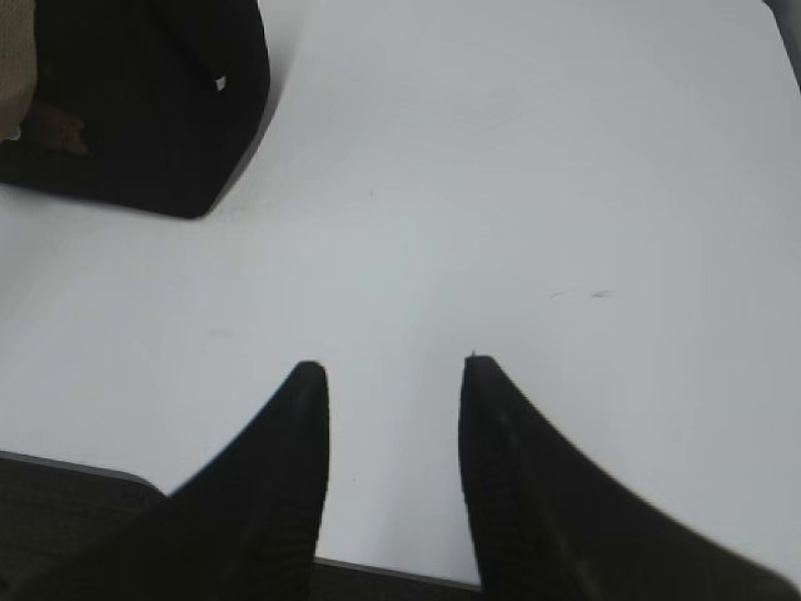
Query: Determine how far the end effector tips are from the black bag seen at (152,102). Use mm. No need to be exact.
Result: 333 millimetres
